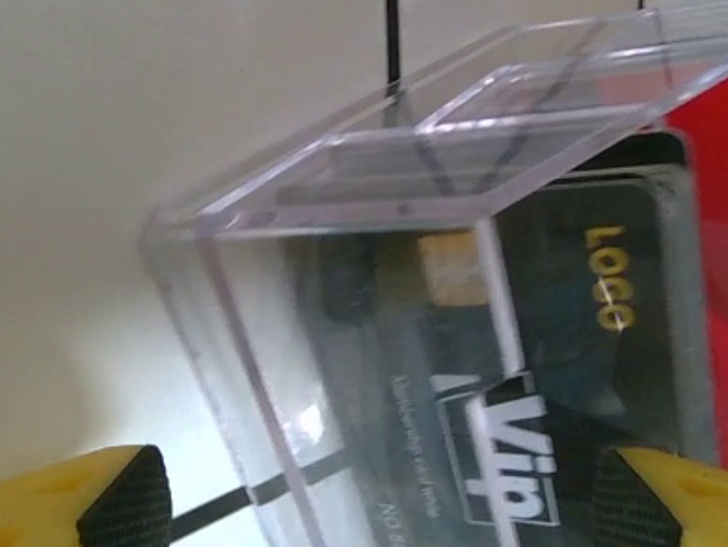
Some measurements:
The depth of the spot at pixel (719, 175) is 0.113 meters.
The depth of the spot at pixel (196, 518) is 0.118 meters.
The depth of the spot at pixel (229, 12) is 0.107 meters.
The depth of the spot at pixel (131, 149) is 0.100 meters.
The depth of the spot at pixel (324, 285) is 0.121 meters.
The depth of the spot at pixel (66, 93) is 0.093 meters.
